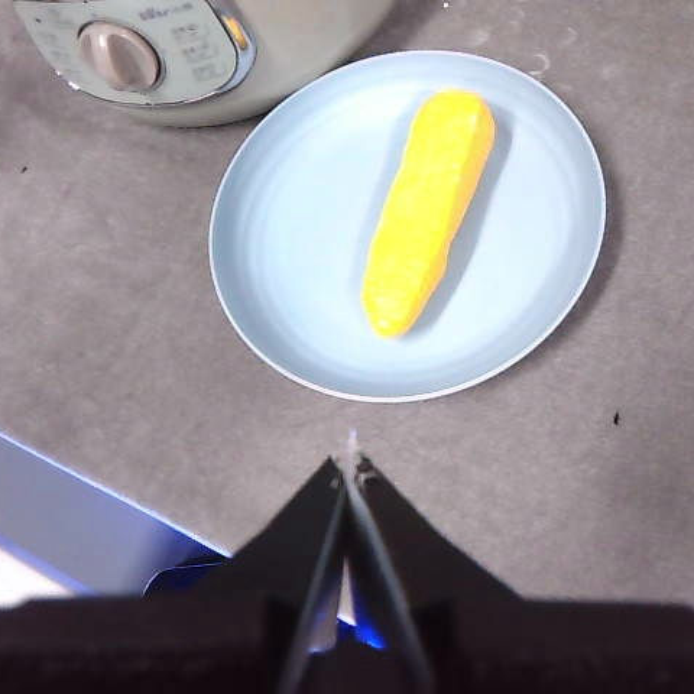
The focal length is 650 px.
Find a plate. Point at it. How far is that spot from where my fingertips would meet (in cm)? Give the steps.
Where the fingertips would meet: pixel (348, 470), depth ≈ 13.4 cm
Plate: pixel (294, 217), depth ≈ 36.5 cm
Forward = object depth - fingertip depth = 36.5 - 13.4 = 23.1 cm
Right of the fingertips ≈ -3.0 cm
Down from the fingertips ≈ -9.7 cm
Total distance = sqrt(forward^2 + right^2 + down^2) = sqrt(23.1^2 + (-3.0)^2 + (-9.7)^2) = 25.2 cm
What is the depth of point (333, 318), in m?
0.337
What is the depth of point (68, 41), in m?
0.334
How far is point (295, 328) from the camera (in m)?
0.338
